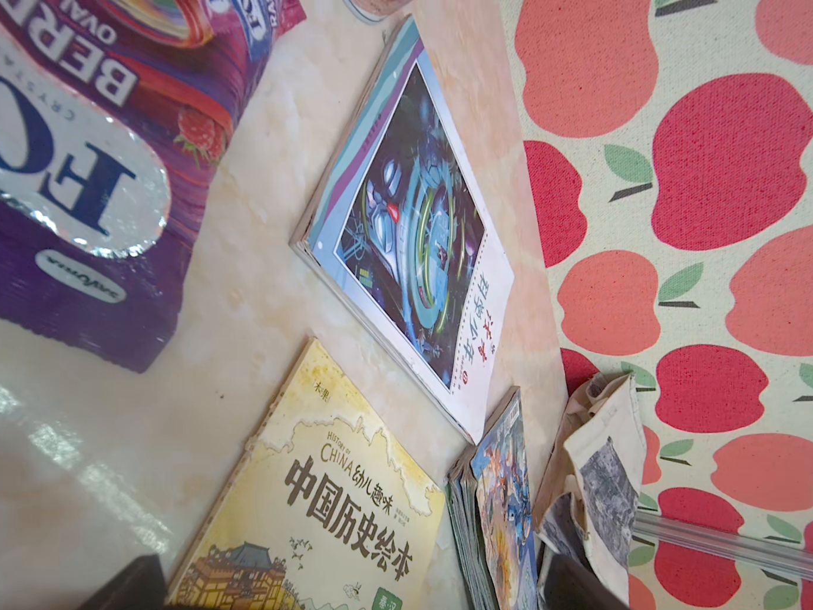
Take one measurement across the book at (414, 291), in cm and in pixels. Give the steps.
Actual size ≈ 25.7 cm
Endpoints: (350, 124), (473, 442)
Apparent size = √((473 - 350)² + (442 - 124)²) = 341 px
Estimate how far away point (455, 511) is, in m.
0.337
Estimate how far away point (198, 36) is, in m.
0.127
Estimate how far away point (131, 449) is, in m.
0.140
